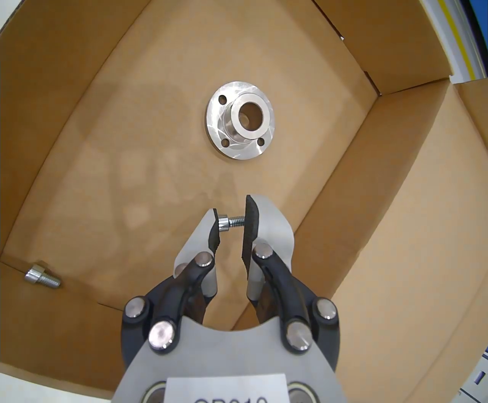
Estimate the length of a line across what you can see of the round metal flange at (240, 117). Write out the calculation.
Physical size ~ 5.8 cm
Endpoints: (240, 81), (240, 159)
Apparent size = 159 - 81 = 78 px
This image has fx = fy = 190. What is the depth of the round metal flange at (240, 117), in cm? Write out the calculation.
Depth = focal length * physical size / apparent size = 190 * 5.8 / 78 = 14.1 cm
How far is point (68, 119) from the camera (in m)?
0.114
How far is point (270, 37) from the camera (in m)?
0.140
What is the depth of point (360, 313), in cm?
13.5
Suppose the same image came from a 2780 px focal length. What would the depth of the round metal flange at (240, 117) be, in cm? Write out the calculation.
Depth = focal length * physical size / apparent size = 2780 * 5.8 / 78 = 206.7 cm
